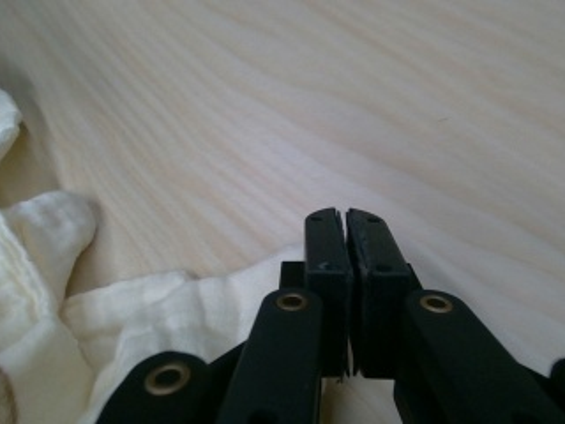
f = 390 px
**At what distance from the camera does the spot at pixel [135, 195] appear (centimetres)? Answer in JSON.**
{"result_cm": 15.6}

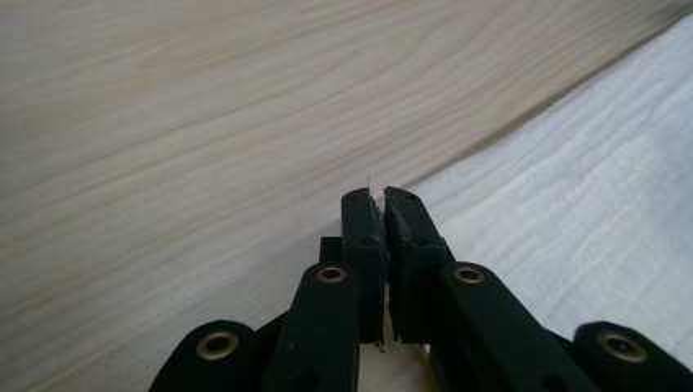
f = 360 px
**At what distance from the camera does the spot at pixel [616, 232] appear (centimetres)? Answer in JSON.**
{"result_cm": 16.0}

